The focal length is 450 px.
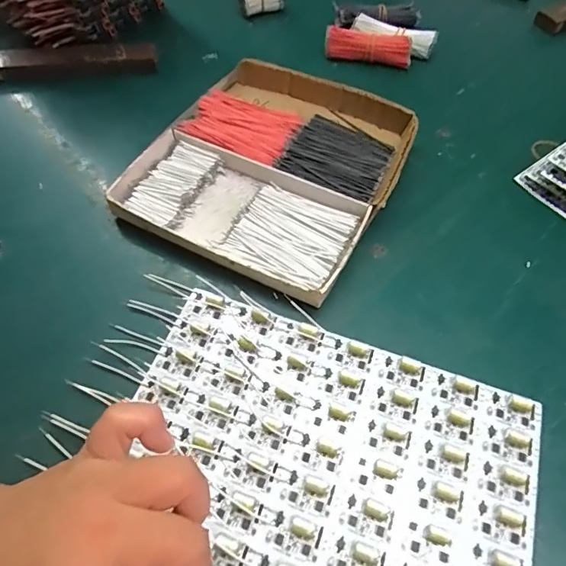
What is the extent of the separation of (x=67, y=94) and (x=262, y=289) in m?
0.311

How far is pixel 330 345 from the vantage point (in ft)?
1.001

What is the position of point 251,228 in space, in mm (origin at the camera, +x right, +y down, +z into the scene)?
(-24, -42, 345)

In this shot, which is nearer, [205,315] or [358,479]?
[358,479]

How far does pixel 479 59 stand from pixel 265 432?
43.9 centimetres

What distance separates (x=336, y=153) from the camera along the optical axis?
38.5 centimetres

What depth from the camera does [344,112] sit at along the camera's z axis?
421 millimetres

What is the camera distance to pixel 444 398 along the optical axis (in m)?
0.287

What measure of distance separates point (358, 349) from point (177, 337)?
0.124 meters

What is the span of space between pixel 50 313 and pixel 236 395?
0.150 metres

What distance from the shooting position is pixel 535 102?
1.454 feet

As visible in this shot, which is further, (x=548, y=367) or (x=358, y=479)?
(x=548, y=367)

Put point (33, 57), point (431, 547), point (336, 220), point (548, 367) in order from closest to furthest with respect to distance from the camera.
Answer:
1. point (431, 547)
2. point (548, 367)
3. point (336, 220)
4. point (33, 57)

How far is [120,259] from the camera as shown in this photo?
344 millimetres

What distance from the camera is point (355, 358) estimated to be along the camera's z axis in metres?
0.300

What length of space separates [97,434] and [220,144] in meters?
0.268

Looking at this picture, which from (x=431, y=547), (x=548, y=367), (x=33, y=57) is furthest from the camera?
(x=33, y=57)

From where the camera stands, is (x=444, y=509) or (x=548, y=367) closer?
(x=444, y=509)

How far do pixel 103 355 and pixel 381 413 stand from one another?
18.4 cm

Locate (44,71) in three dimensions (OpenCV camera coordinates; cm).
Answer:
(-24.3, -21.6, 45.8)

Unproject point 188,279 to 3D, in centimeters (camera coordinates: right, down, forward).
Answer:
(-7.0, -0.3, 33.3)

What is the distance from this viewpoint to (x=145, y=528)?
18.6cm

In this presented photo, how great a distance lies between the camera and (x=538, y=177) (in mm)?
374
